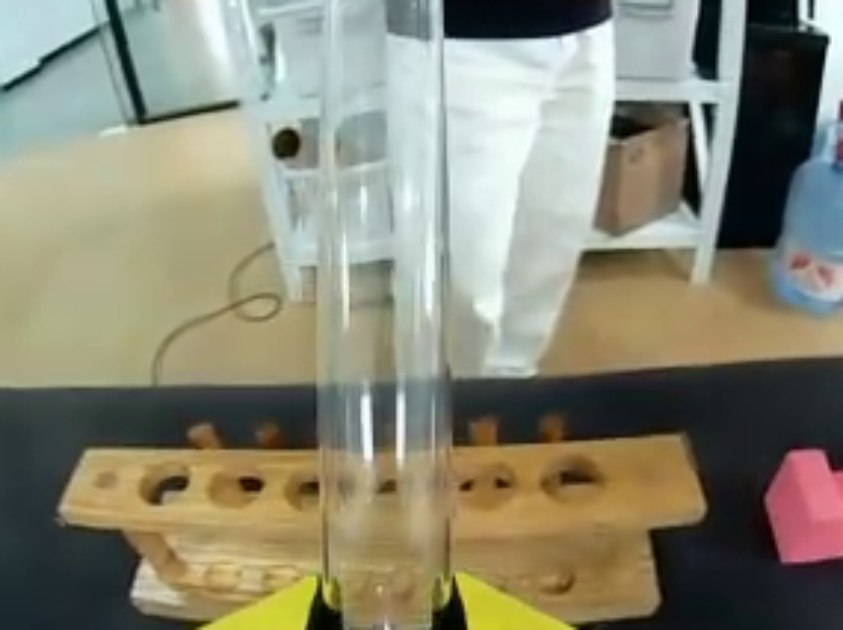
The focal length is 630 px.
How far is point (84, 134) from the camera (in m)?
3.178
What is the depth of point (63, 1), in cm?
293.6
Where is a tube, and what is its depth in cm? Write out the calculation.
Position in the image: (388, 492)
Endpoints: (320, 430), (448, 430)
Apparent span = 448 − 320 = 128 px
Real span ≈ 2.0 cm
Depth = focal length × real span ÷ apparent span = 630 × 2.0 ÷ 128 = 9.8 cm
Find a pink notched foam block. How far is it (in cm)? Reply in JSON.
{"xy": [829, 516], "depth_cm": 22.8}
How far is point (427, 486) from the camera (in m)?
0.095
